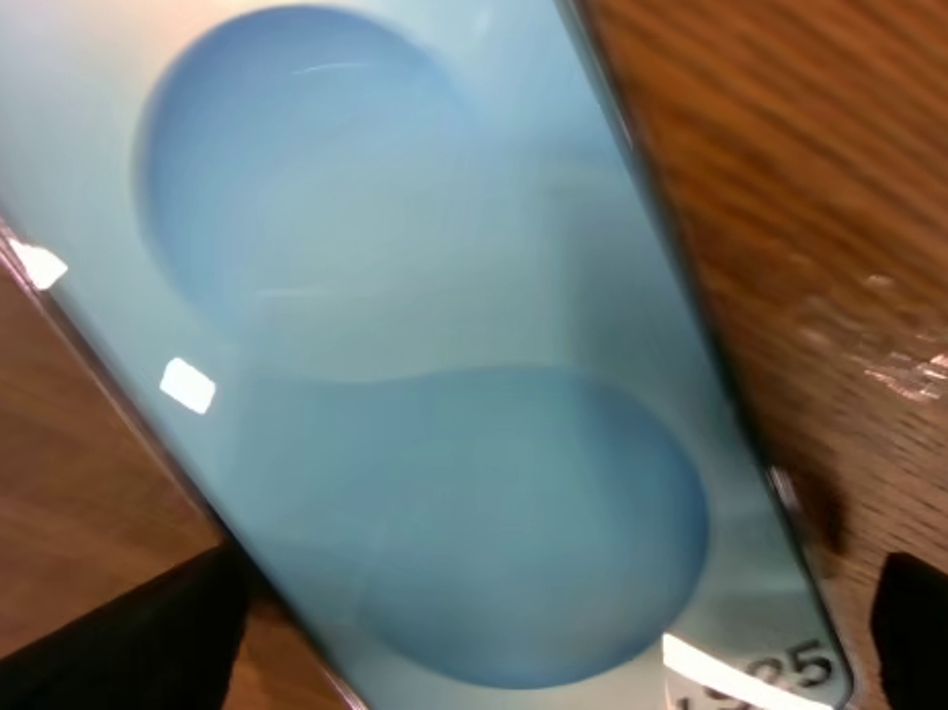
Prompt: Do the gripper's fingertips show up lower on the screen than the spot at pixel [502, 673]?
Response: no

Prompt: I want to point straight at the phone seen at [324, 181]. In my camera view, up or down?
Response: up

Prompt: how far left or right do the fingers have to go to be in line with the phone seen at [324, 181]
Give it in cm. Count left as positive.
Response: +2.8

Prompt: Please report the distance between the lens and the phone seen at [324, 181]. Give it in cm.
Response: 8.0

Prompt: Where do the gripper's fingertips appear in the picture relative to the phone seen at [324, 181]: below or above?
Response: below

